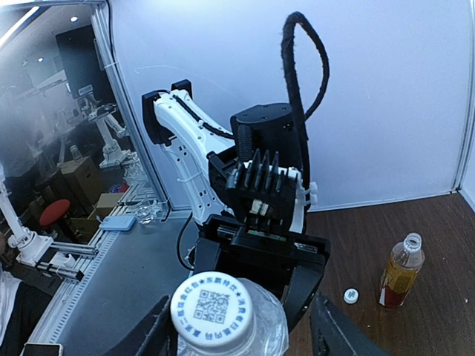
Query: Turn this picture upside down. Is the bottle seen at x=406, y=259 then on the left or right of the white cap seen at x=211, y=303?
[A] left
[B] right
Result: [A]
Query: If every pixel's y is replaced by the image height minus y, which side of the bottle seen at x=406, y=259 does the white cap seen at x=211, y=303 land on, left or right?
[A] left
[B] right
Result: [A]
Query: Someone says the white cap seen at x=211, y=303 is farther from the camera than the bottle seen at x=406, y=259. Are they right?
[A] yes
[B] no
Result: [B]
